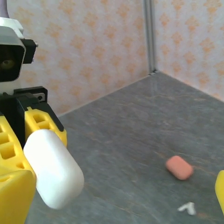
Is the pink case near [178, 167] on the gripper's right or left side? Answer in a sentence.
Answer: The pink case near [178, 167] is positioned to the gripper's right.
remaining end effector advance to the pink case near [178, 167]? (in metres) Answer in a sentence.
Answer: The forward offset of the pink case near [178, 167] from the gripper's fingertips along the gripper's pointing direction is 0.258 m.
